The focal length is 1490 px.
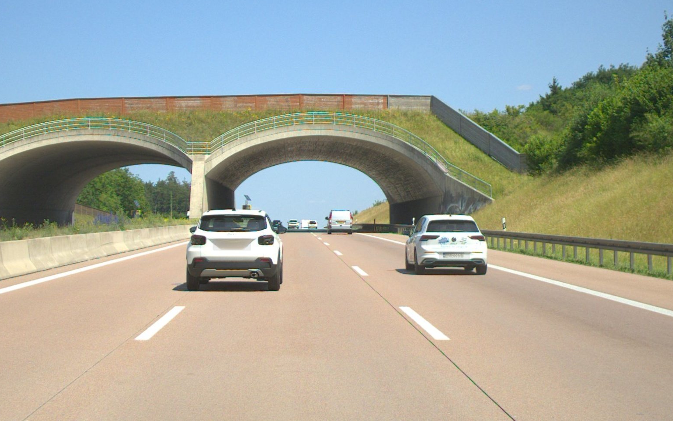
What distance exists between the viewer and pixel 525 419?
1075cm

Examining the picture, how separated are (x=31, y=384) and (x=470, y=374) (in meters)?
3.96

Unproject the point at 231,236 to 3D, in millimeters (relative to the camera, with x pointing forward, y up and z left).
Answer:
(25709, -450, 1805)

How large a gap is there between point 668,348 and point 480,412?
5.80 m

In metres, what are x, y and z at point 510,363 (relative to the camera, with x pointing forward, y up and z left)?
(14.59, -1.49, -1.70)

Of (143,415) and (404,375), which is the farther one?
(404,375)

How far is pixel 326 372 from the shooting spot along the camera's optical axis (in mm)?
13646

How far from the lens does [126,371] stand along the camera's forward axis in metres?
13.7

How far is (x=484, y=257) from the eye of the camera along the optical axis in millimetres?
33995

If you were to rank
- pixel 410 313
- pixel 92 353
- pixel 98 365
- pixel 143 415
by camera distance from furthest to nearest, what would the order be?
pixel 410 313 > pixel 92 353 > pixel 98 365 > pixel 143 415

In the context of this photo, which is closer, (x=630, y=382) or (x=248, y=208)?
(x=630, y=382)

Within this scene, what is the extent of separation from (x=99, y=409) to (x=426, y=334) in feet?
24.1

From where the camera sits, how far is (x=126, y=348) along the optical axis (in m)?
15.9

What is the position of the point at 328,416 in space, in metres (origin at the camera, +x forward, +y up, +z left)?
(10.79, -1.48, 0.06)

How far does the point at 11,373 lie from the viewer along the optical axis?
43.9 ft

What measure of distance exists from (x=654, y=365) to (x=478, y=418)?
424 cm

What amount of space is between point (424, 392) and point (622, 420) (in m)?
2.04

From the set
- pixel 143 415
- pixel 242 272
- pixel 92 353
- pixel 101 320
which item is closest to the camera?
pixel 143 415

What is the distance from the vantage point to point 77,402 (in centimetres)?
1147

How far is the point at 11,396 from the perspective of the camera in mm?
11868

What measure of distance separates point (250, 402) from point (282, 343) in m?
5.06

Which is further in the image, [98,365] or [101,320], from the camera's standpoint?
[101,320]

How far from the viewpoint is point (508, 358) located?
15.1m
